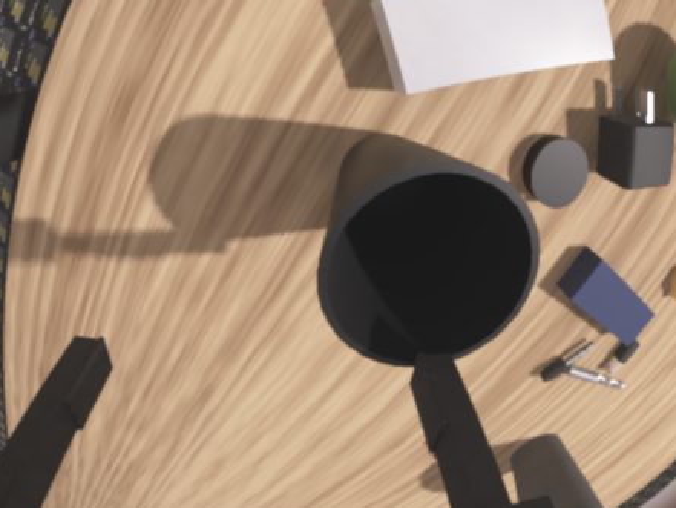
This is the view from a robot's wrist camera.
what's the gap in depth from the cap seen at (555,171) to the plug seen at (563,364)
1. 2.4 cm
2. 13.3 cm
3. 4.2 cm
4. 7.5 cm
4
what's the gap in depth from the block seen at (491,26) to the spot at (267,60)
1. 3.1 cm
2. 1.4 cm
1
what's the gap in depth from the charger seen at (635,145) to the spot at (365,496)
1. 19.9 cm
2. 94.5 cm
3. 43.4 cm
1
what's the gap in depth from the spot at (440,45) to the cup seen at (422,254)
1. 2.8 cm
2. 1.7 cm
3. 4.7 cm
4. 1.0 cm
1
Say how far the cap seen at (555,171) is from the charger seen at (635,145).
1. 10.6 cm
2. 5.3 cm
3. 21.0 cm
4. 41.8 cm
2
What distance is the spot at (618,350) from the camera at?
1. 20.4 cm
2. 28.6 cm
3. 56.6 cm
4. 40.2 cm
2
What distance is the spot at (408,430) from the camera at?
1. 31.7 cm
2. 66.0 cm
1
